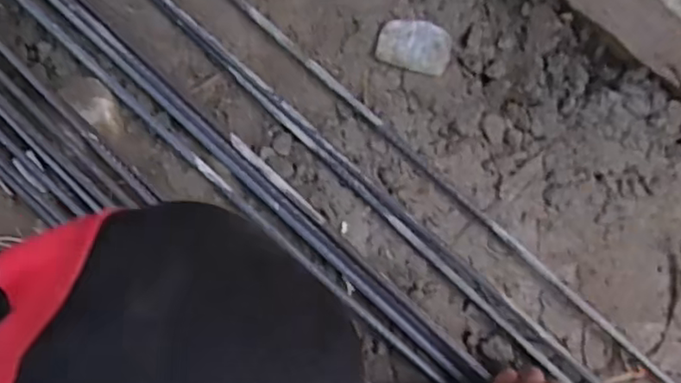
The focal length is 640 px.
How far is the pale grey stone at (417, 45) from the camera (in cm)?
61.7
